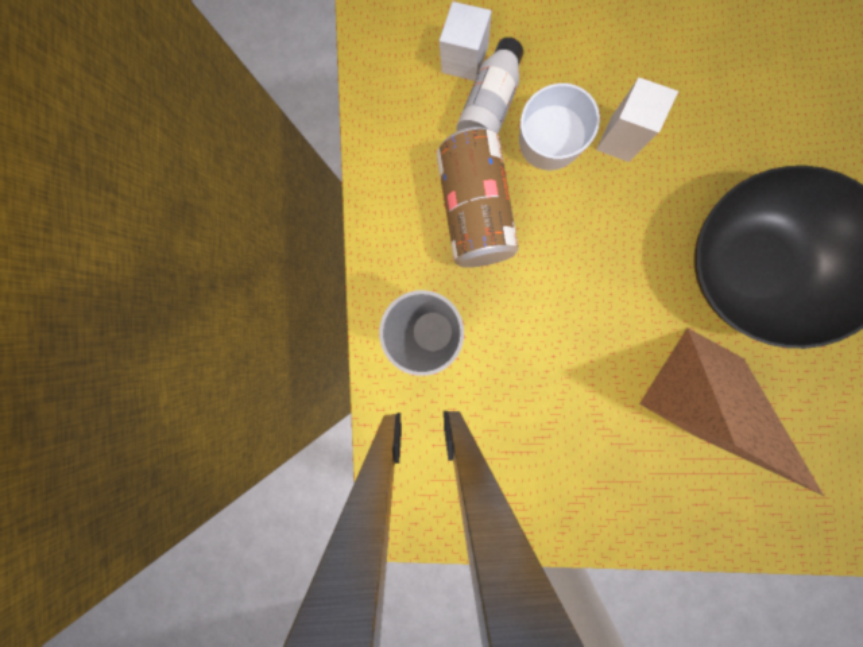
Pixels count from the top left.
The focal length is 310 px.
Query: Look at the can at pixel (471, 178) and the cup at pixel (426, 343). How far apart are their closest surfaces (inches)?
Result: about 2 inches
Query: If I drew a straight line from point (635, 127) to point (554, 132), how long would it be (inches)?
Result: about 3 inches
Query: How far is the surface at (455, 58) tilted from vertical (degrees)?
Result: about 0°
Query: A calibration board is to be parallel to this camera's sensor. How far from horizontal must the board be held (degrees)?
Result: about 6°
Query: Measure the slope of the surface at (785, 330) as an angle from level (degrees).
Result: about 46°
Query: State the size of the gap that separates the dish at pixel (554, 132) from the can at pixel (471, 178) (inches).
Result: about 1 inch
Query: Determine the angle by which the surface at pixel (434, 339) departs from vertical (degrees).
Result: about 90°
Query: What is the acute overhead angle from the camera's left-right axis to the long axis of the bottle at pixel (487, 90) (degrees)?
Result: about 67°
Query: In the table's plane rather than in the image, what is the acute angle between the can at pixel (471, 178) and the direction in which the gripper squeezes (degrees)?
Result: about 83°
